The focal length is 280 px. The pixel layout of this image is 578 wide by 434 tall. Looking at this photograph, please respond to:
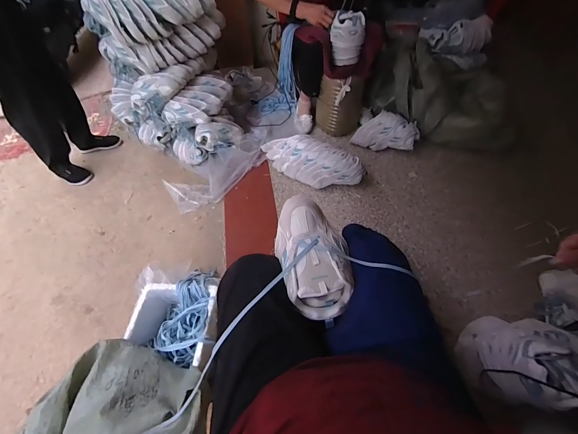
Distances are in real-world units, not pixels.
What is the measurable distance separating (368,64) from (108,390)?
4.471 ft

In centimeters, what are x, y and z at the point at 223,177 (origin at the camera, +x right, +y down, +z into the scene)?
(-28.6, -17.2, 120.7)

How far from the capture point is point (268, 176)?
1.242 metres

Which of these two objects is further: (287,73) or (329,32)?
(287,73)

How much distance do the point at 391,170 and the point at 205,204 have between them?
0.859m

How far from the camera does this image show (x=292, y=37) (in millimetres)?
1238

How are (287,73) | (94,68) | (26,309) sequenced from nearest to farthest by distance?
1. (26,309)
2. (287,73)
3. (94,68)

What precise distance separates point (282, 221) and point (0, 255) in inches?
53.84

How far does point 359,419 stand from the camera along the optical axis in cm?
30.4

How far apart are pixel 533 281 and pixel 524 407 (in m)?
0.412

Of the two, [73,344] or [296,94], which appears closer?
[73,344]

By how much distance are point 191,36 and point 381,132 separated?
892 mm

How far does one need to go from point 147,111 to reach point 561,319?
5.191 feet

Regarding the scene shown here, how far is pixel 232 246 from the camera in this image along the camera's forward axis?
102.5 cm

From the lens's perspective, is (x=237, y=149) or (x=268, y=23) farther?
(x=268, y=23)

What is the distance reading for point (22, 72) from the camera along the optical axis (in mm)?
1046

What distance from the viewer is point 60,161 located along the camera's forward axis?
1327mm

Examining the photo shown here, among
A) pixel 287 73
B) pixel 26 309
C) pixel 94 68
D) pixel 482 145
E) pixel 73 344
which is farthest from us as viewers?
pixel 94 68

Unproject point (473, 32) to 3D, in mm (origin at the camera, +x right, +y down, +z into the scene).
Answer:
(930, -929, 1388)

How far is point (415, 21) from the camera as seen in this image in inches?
65.77

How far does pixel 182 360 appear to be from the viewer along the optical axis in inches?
29.63

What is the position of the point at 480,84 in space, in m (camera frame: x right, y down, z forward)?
(0.880, -0.608, 1.268)

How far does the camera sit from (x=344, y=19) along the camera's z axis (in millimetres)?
1036
